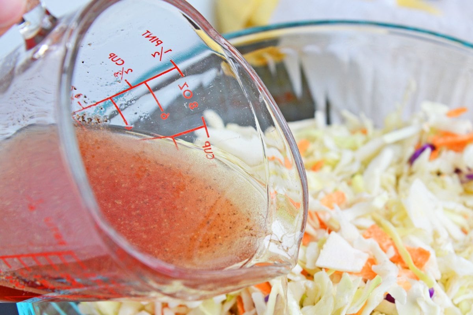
the shredded carrot at <388, 242> camera depth (meters): 0.263
the surface at <32, 223> camera depth (meters): 0.187
the surface at <120, 221> camera depth (meters): 0.206
the surface at <316, 48> camera depth (meters): 0.349
